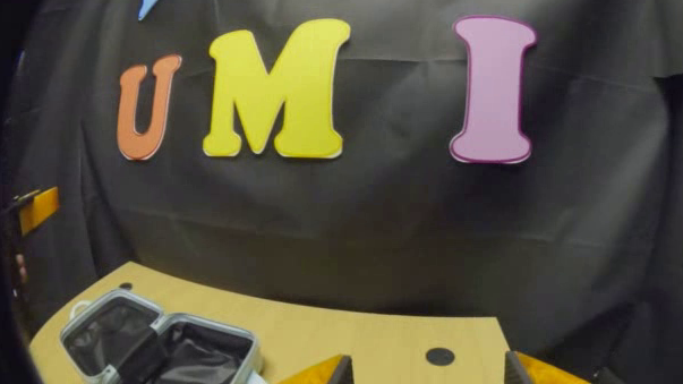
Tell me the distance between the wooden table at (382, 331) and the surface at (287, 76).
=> 610 millimeters
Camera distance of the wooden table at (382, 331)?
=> 701 millimeters
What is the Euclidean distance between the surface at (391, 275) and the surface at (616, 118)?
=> 599 millimeters
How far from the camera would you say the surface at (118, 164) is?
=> 887 millimeters
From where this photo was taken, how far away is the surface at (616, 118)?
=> 580 millimeters
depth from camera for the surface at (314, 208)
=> 759 millimeters
